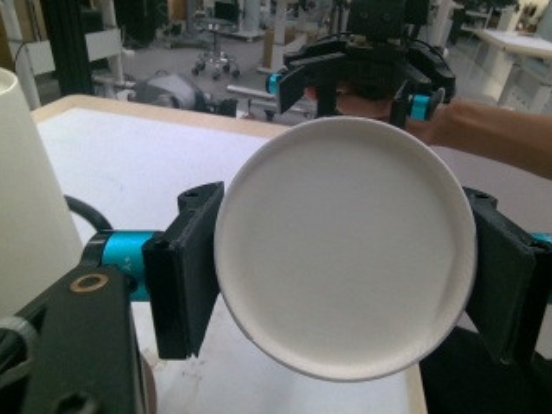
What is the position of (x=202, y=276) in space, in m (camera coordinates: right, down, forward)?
(-0.016, 0.015, 0.083)

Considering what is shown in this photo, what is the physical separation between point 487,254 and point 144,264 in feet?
0.24

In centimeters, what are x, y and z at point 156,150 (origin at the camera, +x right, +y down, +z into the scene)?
(-16.5, -7.8, 53.0)

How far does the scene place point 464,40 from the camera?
14.066 ft

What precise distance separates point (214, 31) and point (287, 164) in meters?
3.92

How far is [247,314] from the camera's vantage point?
0.08m

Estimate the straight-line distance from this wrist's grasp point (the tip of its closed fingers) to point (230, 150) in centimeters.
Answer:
45.7

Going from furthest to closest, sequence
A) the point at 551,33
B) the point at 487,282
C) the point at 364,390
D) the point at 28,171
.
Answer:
the point at 551,33 → the point at 364,390 → the point at 28,171 → the point at 487,282

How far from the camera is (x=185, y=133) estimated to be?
0.59 meters

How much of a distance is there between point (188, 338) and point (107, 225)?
0.397ft

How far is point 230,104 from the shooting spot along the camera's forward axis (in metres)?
1.96

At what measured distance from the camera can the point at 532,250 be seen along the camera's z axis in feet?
0.21

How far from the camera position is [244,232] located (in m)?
0.08

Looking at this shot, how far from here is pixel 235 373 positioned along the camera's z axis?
25.7 cm

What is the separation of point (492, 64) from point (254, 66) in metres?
2.25

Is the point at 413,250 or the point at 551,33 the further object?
the point at 551,33

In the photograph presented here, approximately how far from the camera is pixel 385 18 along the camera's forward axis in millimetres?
276

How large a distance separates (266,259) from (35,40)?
2413mm

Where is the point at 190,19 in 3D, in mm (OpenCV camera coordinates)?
(-903, -1993, 4029)

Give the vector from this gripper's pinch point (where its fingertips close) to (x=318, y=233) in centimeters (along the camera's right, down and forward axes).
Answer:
(-0.7, -0.2, -3.1)

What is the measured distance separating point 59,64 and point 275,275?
56.54 inches

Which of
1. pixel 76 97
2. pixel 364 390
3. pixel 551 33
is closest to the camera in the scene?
pixel 364 390

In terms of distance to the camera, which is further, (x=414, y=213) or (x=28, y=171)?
(x=28, y=171)

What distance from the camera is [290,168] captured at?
8.3cm

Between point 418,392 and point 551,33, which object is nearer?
point 418,392

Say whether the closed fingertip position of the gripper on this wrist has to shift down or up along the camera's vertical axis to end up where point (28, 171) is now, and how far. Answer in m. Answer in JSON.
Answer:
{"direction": "up", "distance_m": 0.019}

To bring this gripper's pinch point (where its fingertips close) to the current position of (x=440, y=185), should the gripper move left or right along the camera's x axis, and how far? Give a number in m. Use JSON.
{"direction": "right", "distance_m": 0.020}
